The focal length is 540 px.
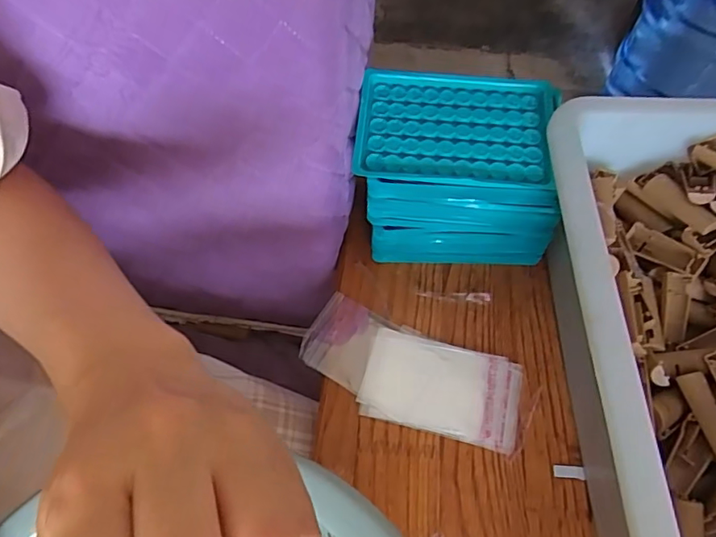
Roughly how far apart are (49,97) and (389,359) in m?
0.28

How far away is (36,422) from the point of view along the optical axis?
0.33 metres

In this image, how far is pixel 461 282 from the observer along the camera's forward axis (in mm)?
420

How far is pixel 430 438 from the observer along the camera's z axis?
0.36m

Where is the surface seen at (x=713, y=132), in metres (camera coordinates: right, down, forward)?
(0.229, -0.087, 0.345)

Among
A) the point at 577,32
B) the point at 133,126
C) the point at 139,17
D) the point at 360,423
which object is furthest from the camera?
the point at 577,32

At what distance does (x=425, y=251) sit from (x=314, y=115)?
142 millimetres

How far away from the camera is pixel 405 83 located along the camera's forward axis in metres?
0.38

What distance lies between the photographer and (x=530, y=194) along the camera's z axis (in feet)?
1.11

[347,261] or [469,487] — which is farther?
[347,261]

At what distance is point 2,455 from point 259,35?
0.27m

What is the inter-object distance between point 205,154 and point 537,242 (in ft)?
0.78

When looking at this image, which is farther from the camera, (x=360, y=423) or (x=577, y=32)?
(x=577, y=32)

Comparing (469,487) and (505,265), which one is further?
(505,265)

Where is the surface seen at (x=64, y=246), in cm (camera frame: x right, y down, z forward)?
(-14.5, -1.1, 26.5)

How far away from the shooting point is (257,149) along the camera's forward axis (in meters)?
0.34

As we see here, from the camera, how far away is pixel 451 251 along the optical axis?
40.3 centimetres

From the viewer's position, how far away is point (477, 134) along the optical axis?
0.35 m

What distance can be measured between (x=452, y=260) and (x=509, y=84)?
0.13 metres

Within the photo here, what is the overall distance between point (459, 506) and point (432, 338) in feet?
0.38

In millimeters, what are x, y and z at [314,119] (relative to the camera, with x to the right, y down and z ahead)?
(-25, -88, 317)

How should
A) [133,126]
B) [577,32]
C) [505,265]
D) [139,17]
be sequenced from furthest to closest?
[577,32] → [505,265] → [133,126] → [139,17]

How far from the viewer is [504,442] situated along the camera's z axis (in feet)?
1.18
